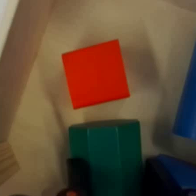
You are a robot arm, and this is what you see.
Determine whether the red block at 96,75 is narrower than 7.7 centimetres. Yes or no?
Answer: yes
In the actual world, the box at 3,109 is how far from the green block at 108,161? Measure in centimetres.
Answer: The distance is about 6.7 centimetres.
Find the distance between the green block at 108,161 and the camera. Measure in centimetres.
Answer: 16.3 centimetres from the camera.
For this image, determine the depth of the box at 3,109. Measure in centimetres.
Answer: Roughly 18.5 centimetres from the viewpoint.
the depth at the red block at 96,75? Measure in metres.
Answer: Roughly 0.172 metres.
